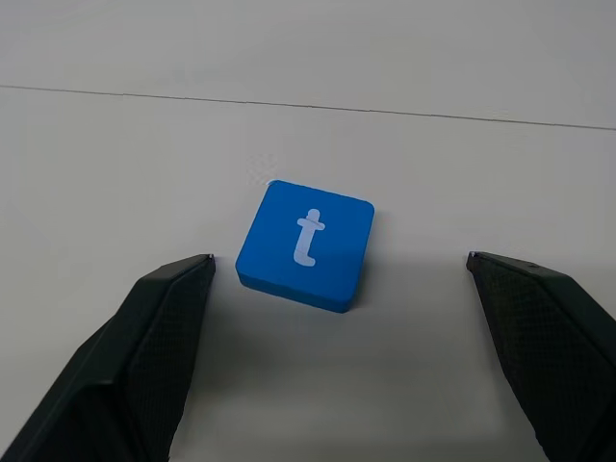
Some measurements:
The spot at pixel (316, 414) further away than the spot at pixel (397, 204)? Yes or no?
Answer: no
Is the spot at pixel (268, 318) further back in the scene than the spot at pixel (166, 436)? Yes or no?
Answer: yes
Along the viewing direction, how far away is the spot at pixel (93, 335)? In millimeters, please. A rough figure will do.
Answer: 64 millimeters
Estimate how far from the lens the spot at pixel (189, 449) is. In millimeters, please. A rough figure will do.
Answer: 85 millimeters
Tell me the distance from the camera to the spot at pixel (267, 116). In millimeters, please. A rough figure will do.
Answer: 149 millimeters
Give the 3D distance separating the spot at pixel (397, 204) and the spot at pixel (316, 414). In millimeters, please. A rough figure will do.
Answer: 70 millimeters
